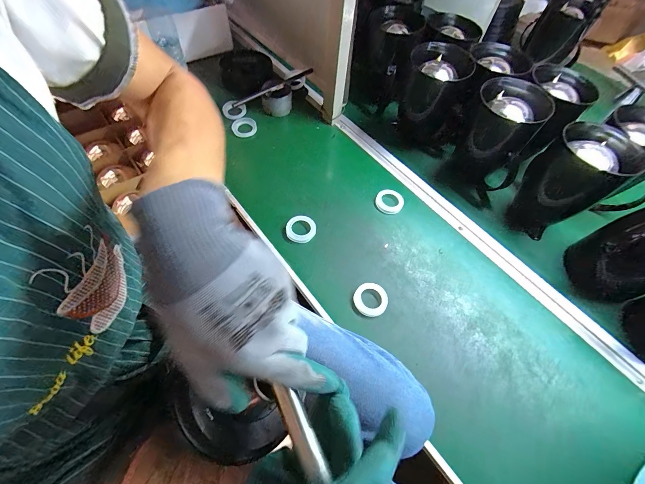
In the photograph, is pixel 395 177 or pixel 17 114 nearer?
pixel 17 114

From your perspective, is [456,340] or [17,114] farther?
[456,340]

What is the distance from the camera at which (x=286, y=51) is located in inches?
30.75

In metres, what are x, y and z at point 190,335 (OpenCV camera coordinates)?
(-0.081, 0.057, 0.177)

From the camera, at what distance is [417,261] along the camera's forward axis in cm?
55.5

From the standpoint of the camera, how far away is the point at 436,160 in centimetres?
76.1

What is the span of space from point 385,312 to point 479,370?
169 mm

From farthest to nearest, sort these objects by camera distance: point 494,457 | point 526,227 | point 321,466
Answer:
point 526,227, point 494,457, point 321,466

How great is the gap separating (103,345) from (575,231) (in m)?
0.76

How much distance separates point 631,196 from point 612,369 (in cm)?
35.6

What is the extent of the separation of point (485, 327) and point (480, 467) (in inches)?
7.98

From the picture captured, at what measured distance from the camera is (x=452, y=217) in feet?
2.01

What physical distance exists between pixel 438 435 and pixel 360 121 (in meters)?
0.74

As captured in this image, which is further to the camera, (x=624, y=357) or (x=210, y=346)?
(x=624, y=357)

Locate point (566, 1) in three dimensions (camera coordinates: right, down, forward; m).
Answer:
(0.700, -0.689, 0.827)

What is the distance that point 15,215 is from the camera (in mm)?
174

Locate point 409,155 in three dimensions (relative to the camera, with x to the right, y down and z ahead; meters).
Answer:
(0.243, -0.240, 0.804)

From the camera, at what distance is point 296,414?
0.21 metres

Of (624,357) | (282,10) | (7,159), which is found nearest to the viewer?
(7,159)

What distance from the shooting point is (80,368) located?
25.9cm

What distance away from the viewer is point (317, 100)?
0.79m

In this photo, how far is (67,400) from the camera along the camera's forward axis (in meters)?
0.26

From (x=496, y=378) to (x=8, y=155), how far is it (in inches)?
23.83
